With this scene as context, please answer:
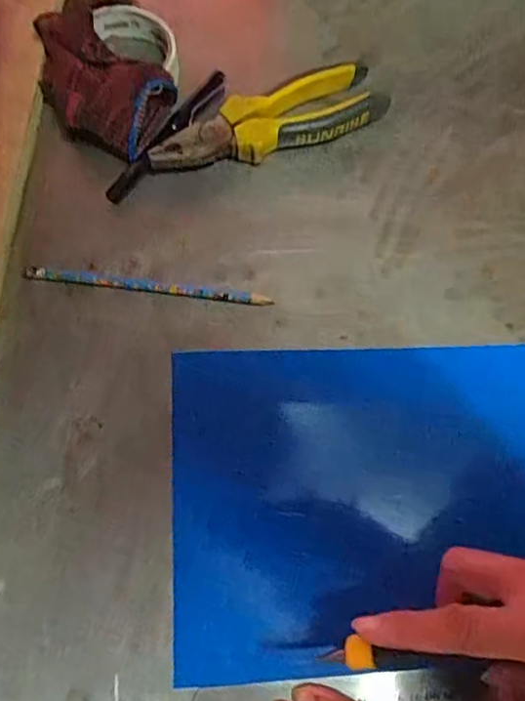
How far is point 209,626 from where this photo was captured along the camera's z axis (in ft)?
1.039

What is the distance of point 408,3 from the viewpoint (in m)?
0.511

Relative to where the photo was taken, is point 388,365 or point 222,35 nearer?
point 388,365

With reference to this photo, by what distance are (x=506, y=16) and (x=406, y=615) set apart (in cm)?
54.5

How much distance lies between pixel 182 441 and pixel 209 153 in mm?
212

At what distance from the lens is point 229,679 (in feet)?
1.001

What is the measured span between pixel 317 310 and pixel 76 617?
0.245 meters

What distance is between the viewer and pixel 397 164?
1.443 ft

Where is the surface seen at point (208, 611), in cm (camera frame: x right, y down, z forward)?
(-3.2, 15.4, 32.0)

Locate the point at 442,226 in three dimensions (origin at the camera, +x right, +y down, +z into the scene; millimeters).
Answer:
(137, -94, 420)

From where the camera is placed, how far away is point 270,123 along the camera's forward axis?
0.410m

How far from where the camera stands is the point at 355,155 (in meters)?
0.440

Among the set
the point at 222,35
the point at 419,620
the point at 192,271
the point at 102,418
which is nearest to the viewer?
the point at 419,620

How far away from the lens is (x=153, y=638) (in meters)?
0.315

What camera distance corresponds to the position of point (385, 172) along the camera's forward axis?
0.436 meters

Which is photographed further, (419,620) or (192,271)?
(192,271)

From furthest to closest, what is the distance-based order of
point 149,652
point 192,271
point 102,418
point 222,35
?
1. point 222,35
2. point 192,271
3. point 102,418
4. point 149,652

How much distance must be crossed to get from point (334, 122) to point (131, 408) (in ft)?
0.864

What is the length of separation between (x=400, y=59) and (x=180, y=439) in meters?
0.376

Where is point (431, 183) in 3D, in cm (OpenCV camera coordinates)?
(13.4, -13.2, 43.5)

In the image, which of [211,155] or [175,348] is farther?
[211,155]

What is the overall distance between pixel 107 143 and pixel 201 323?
0.157m

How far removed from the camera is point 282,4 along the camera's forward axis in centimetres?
49.9
